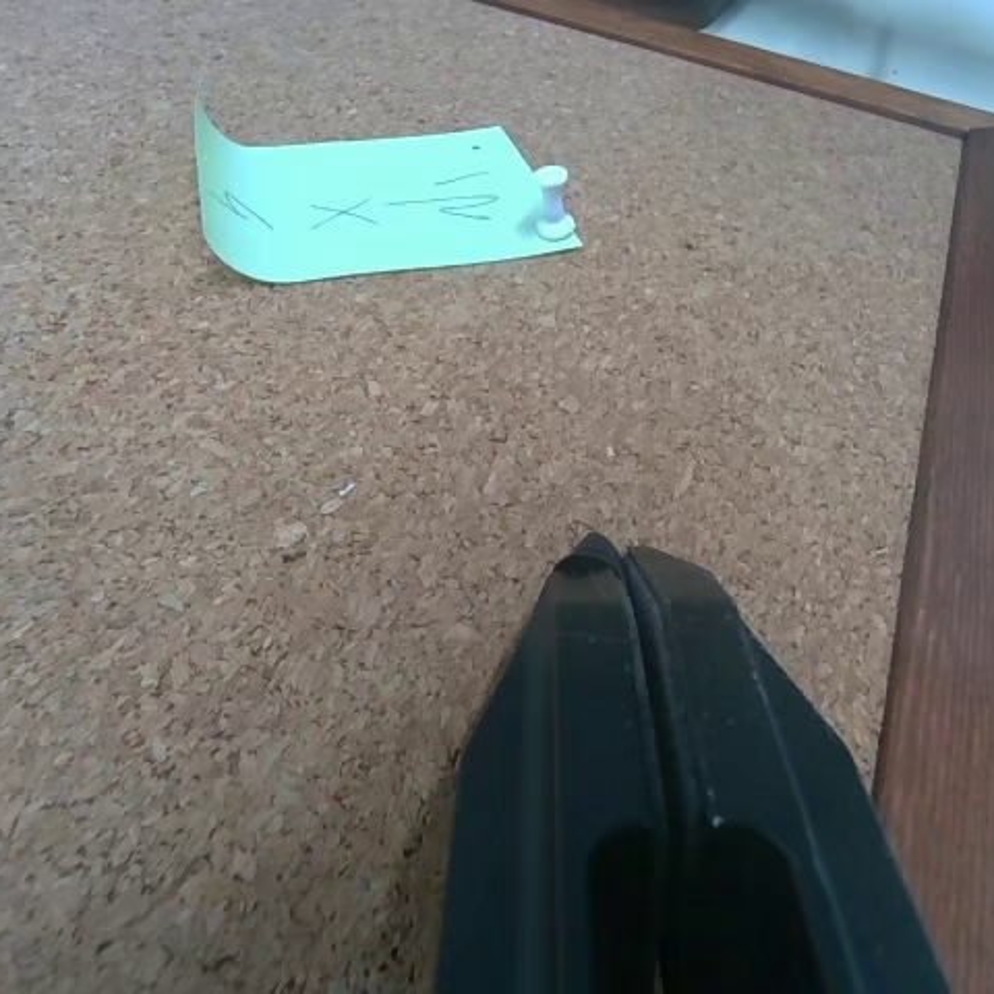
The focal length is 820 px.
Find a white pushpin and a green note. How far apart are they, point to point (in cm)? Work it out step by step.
White pushpin: pixel (556, 206), depth: about 15.6 cm
Green note: pixel (359, 197), depth: about 16.2 cm
Difference across the image: about 3.9 cm
Depth difference = 16.2 - 15.6 = 0.6 cm
Total distance = sqrt(difference across the image^2 + depth difference^2) = sqrt(3.9^2 + 0.6^2) = 3.9 cm
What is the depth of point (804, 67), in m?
0.234
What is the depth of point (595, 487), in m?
0.119
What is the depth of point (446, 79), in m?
0.204
